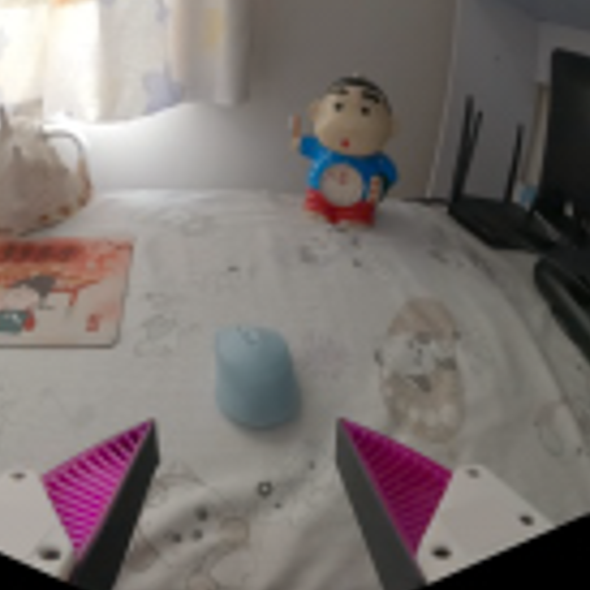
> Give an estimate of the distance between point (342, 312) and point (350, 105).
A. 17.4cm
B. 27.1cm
B
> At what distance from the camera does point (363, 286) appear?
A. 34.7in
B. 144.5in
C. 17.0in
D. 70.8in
C
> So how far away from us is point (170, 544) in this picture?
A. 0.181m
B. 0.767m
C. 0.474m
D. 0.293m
A
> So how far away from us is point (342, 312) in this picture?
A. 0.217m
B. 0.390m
B
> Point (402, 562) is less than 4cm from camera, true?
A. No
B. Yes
A
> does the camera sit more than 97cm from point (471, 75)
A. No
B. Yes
A
